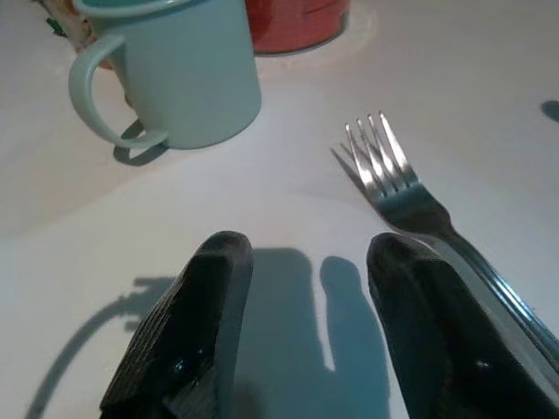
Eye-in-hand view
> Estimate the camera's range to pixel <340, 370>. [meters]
0.130
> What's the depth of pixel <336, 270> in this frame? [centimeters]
15.5
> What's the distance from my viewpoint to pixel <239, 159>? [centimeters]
21.0
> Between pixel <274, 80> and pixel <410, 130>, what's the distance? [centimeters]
10.8
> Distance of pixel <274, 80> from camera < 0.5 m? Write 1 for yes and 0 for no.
1
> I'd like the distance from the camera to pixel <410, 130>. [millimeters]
208
